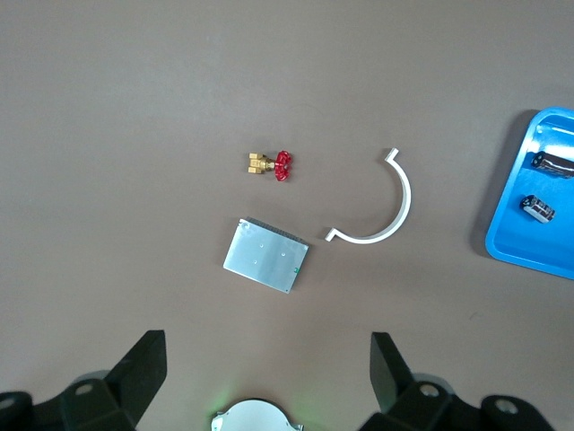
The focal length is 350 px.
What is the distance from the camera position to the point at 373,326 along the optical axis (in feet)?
2.220

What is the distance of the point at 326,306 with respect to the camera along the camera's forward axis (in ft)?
2.214

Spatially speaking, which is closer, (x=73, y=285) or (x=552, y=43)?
(x=552, y=43)

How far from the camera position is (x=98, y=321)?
2.340 ft

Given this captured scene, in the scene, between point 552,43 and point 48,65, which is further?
point 48,65

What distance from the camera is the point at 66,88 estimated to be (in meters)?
0.624

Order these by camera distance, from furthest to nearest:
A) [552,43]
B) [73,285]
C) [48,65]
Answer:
[73,285] > [48,65] > [552,43]

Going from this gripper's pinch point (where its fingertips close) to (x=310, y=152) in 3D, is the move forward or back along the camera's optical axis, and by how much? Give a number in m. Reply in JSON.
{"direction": "forward", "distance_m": 0.455}

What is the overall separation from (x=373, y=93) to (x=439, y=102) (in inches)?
4.48

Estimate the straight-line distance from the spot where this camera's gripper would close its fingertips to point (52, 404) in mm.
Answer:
86

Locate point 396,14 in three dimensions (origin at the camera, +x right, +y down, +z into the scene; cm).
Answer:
(17.6, -33.6, 56.7)

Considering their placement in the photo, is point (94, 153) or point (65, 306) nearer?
point (94, 153)

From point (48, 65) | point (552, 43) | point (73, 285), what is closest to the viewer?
point (552, 43)

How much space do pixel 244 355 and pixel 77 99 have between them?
1.906ft

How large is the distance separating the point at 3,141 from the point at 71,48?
221mm

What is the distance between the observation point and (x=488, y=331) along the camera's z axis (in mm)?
664

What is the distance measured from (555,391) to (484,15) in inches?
27.86

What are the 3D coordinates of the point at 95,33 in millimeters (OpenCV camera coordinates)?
(-340, -325, 603)

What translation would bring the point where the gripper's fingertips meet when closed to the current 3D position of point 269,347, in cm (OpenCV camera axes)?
(-3.1, 19.7, 53.6)

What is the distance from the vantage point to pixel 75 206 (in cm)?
66.7

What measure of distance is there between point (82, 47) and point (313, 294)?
0.612 metres

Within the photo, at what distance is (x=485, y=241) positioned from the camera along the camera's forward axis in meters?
0.602

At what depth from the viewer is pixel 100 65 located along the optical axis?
613 mm

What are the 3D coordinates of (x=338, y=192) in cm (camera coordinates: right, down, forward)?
(8.8, -4.8, 63.0)

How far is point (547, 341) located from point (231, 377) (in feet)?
2.048

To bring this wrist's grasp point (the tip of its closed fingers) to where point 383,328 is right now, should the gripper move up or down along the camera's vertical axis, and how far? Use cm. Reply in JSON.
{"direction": "down", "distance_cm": 15.0}

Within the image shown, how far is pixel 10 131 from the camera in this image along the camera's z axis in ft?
2.119
